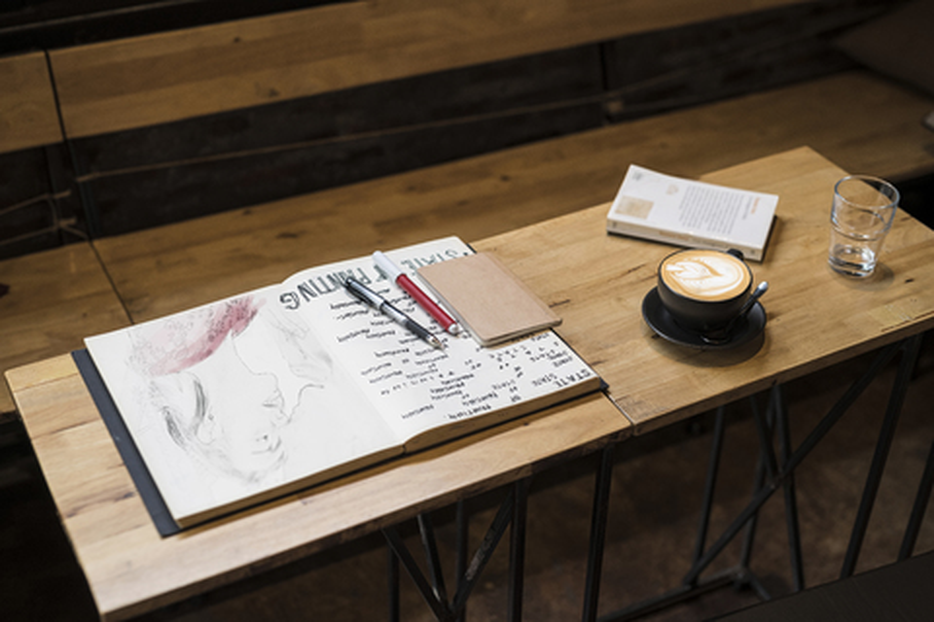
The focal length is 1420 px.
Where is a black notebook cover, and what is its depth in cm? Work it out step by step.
Position in the image: (125, 446)
Endpoints: (76, 350), (170, 535)
Span in pixels = √((170 - 76)² + (535 - 350)²) = 208 px
Real span ≈ 17.9 cm
Distance = focal length · real span / span in pixels = 1420 · 17.9 / 208 = 122.2 cm
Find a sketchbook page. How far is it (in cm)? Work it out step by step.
Position in the image: (421, 366)
Endpoints: (285, 292), (592, 381)
Span in pixels = √((592 - 285)² + (381 - 292)²) = 320 px
Real span ≈ 29.4 cm
Distance = focal length · real span / span in pixels = 1420 · 29.4 / 320 = 130.5 cm
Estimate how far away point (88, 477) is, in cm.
122.0
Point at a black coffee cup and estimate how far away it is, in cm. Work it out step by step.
Position in the image: (703, 288)
Endpoints: (658, 292), (752, 284)
Span in pixels = √((752 - 658)² + (292 - 284)²) = 94 px
Real span ≈ 8.9 cm
Distance = focal length · real span / span in pixels = 1420 · 8.9 / 94 = 134.4 cm
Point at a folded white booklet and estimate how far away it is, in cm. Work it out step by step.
Position in the image: (691, 212)
Endpoints: (613, 201), (771, 226)
Span in pixels = √((771 - 613)² + (226 - 201)²) = 160 px
Real span ≈ 17.1 cm
Distance = focal length · real span / span in pixels = 1420 · 17.1 / 160 = 151.8 cm
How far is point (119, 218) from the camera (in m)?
2.040
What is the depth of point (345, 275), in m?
1.414
